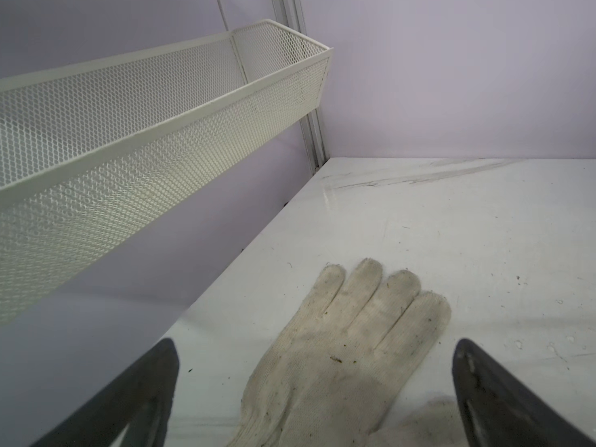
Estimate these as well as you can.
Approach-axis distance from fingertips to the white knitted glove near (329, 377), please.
2.4in
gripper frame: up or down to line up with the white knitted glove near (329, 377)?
Down
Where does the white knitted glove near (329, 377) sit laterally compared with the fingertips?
Right: 0.4in
